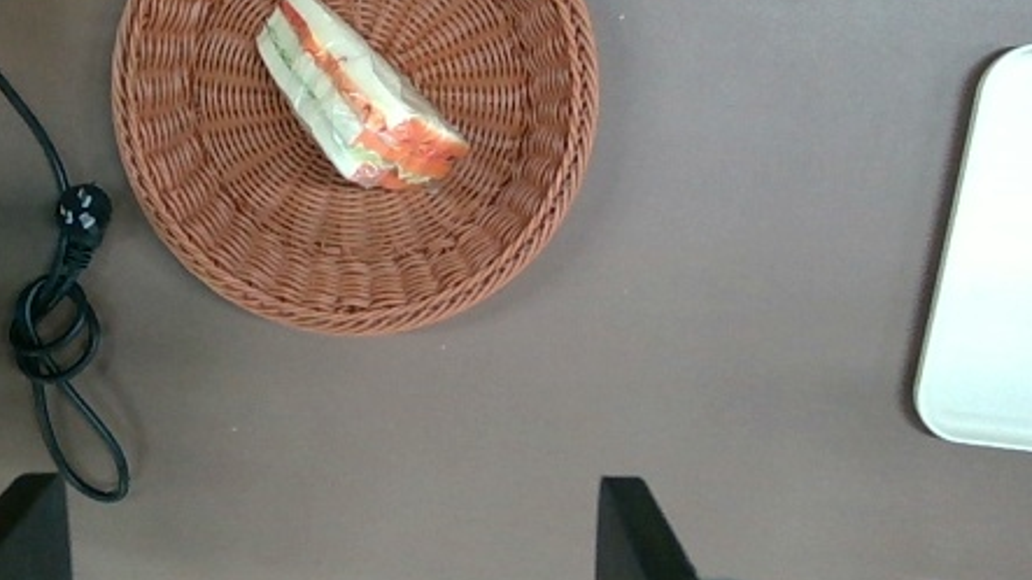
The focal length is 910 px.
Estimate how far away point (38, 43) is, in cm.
60.1
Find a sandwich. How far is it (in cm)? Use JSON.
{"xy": [355, 89], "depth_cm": 48.5}
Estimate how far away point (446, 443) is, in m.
0.628
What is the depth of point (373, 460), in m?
0.632
